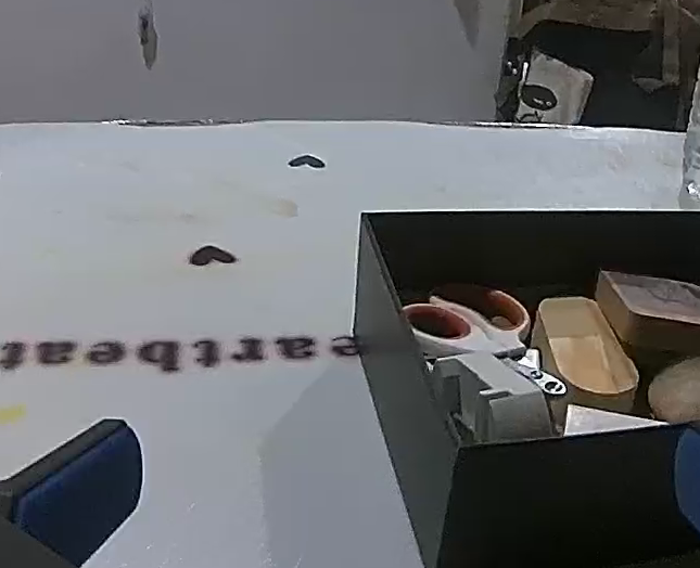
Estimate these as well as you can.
Question: how far away is the black open box @ (628,490) from the camera in this shot
a: 431 mm b: 260 mm
Answer: b: 260 mm

Question: Give me the range from the camera to the brown flat block @ (672,311).
a: 183 mm b: 363 mm c: 47 mm d: 92 mm
Answer: b: 363 mm

Question: In this image, which is closer: pixel (10,527) or pixel (75,333)?
a: pixel (75,333) b: pixel (10,527)
Answer: b: pixel (10,527)

Question: Find the depth of the oval wooden case @ (585,355).
a: 166 mm b: 76 mm c: 796 mm d: 364 mm
Answer: d: 364 mm

Question: how far away is pixel (405,529) from the oval wooden case @ (585,355)
a: 124 mm b: 175 mm c: 246 mm d: 88 mm
Answer: a: 124 mm

Question: The pale round stone @ (699,387) — depth?
a: 1499 mm b: 710 mm c: 336 mm d: 159 mm
Answer: c: 336 mm

Question: Is it pixel (405,529) or pixel (481,107) that's closer to the camera?
a: pixel (405,529) b: pixel (481,107)
Answer: a: pixel (405,529)

